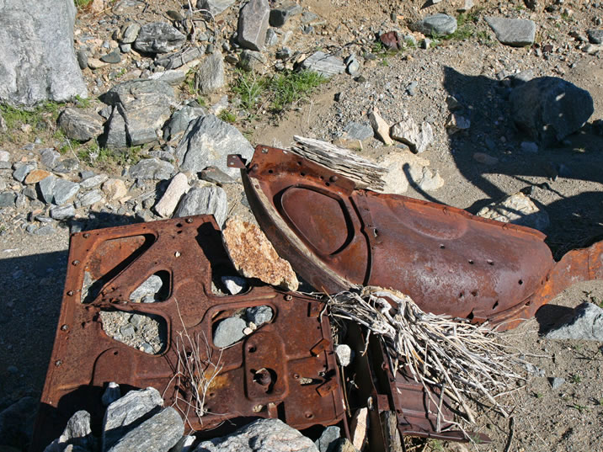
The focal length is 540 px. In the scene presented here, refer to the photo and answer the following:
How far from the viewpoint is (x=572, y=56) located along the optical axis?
6.23 metres

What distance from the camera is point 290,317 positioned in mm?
2865

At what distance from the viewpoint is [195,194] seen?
4286mm

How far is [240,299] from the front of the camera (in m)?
2.93

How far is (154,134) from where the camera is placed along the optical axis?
493cm

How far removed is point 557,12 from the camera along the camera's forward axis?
657 centimetres

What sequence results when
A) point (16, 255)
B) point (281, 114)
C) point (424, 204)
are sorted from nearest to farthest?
1. point (424, 204)
2. point (16, 255)
3. point (281, 114)

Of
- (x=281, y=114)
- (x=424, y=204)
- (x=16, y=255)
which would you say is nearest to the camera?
(x=424, y=204)

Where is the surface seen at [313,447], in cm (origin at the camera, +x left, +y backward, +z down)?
(-5, -218, 90)

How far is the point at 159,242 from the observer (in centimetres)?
312

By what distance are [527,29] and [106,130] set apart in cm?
488

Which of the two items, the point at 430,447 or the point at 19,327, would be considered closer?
the point at 430,447

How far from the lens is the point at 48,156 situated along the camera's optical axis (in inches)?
189

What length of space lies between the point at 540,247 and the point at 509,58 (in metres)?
3.69

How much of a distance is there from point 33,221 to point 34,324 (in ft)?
3.65

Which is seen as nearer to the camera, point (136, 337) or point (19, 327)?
point (136, 337)

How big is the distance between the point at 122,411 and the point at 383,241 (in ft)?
4.93

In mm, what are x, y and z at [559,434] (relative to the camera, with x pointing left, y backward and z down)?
(-1350, -2785, 1092)

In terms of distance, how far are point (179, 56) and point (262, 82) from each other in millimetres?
941

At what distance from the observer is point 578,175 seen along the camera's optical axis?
4964mm

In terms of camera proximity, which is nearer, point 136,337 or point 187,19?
point 136,337

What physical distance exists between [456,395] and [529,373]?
2.02ft

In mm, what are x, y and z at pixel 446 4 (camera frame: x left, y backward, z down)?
(-1748, -6433, -2664)
